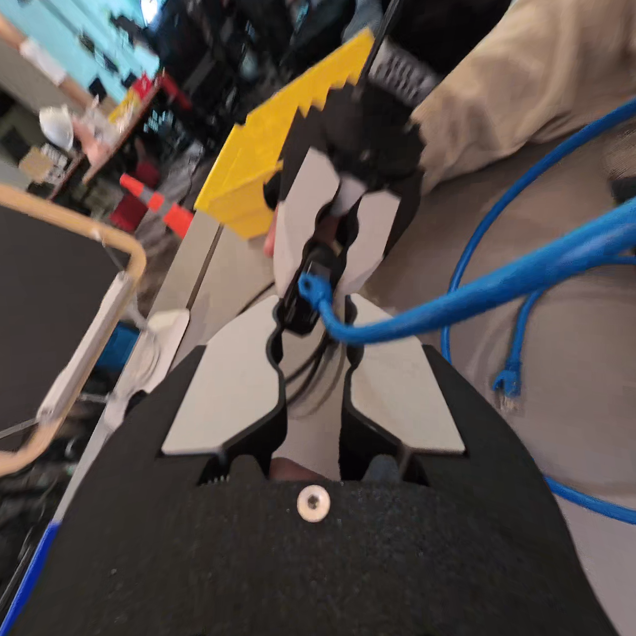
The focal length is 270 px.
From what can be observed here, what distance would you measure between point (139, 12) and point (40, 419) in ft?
24.087

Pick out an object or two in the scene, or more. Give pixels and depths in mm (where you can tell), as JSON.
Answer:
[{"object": "yellow bin", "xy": [261, 165]}, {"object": "beige sleeve", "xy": [516, 86], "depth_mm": 227}, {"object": "loose blue plug", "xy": [507, 378], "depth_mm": 192}, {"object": "white stand", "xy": [168, 338], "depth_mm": 512}]

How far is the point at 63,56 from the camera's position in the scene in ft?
13.561

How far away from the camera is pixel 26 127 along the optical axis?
15.311ft

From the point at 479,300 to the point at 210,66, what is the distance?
3.304 meters

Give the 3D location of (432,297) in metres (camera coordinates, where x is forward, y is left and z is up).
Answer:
(0.261, -0.112, 0.020)

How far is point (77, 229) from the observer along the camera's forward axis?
39.5 centimetres

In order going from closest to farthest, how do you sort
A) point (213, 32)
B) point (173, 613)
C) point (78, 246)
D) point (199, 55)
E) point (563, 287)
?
point (173, 613)
point (563, 287)
point (78, 246)
point (199, 55)
point (213, 32)

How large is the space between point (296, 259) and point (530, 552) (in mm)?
144

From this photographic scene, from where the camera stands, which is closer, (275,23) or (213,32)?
(275,23)

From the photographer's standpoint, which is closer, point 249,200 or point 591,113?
point 591,113

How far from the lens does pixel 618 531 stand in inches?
5.72

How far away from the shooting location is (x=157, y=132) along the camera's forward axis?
4.384 m

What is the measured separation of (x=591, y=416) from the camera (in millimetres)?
169

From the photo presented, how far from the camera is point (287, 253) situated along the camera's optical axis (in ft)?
0.522

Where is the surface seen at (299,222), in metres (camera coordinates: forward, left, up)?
(0.161, 0.011, 0.057)

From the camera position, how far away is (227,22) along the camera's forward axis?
2690 millimetres

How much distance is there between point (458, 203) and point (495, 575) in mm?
323
